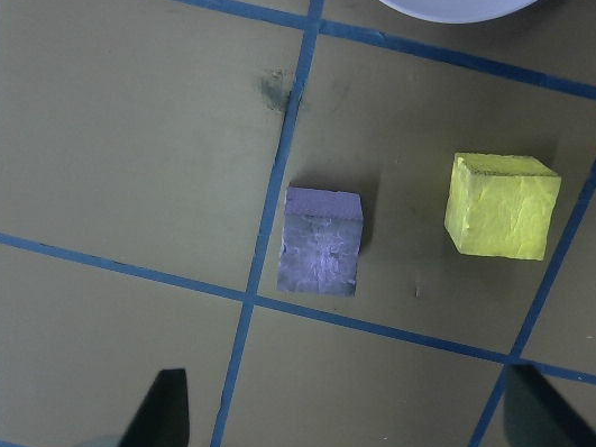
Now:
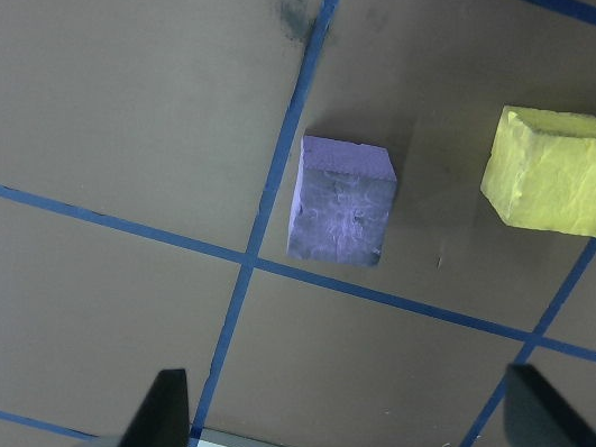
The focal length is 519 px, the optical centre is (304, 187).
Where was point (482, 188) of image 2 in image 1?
[445, 223]
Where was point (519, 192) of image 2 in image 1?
[467, 224]
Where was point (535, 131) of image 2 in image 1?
[474, 173]
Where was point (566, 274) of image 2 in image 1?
[532, 298]
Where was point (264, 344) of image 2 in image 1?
[267, 375]
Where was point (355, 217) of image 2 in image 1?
[330, 253]
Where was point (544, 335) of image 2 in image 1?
[521, 356]
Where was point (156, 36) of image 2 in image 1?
[163, 113]
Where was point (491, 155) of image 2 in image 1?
[449, 195]
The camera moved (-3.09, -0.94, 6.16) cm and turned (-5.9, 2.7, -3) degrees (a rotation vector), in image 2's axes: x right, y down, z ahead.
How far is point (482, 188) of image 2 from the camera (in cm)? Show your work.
Same point in image 1: (445, 223)
Lens distortion: small
With the camera's turn undone = (445, 223) rotated by (5.9, -2.7, 3) degrees = (418, 176)
Disparity in x = 418 - 482 = -64 px
Pixels from centre = 418 - 304 = 114 px
Depth = (focal length × move right - pixels from centre × move ahead) / disparity = (519 × (-3.09) - 114 × 6.16) / (-64) = (-1603.71 - 702.24) / (-64) = -2305.95 / (-64) = 36.0 cm
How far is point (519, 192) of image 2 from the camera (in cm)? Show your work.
Same point in image 1: (467, 224)
Lens distortion: small
With the camera's turn undone = (467, 224) rotated by (5.9, -2.7, 3) degrees = (439, 178)
Disparity in x = 439 - 519 = -80 px
Pixels from centre = 439 - 304 = 135 px
Depth = (focal length × move right - pixels from centre × move ahead) / disparity = (519 × (-3.09) - 135 × 6.16) / (-80) = (-1603.71 - 831.6) / (-80) = -2435.31 / (-80) = 30.4 cm
